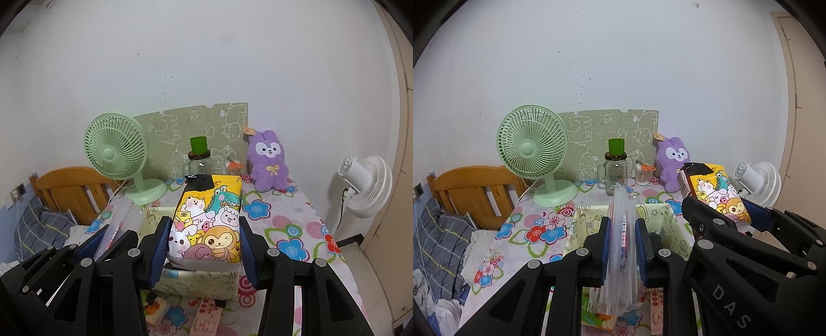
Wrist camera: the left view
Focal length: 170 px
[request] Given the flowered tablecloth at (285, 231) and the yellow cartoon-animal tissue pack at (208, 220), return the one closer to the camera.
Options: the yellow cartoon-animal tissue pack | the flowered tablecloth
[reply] the yellow cartoon-animal tissue pack
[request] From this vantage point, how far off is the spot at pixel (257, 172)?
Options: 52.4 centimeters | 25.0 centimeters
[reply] 52.4 centimeters
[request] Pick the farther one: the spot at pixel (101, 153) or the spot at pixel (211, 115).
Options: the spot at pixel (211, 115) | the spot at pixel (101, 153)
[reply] the spot at pixel (211, 115)
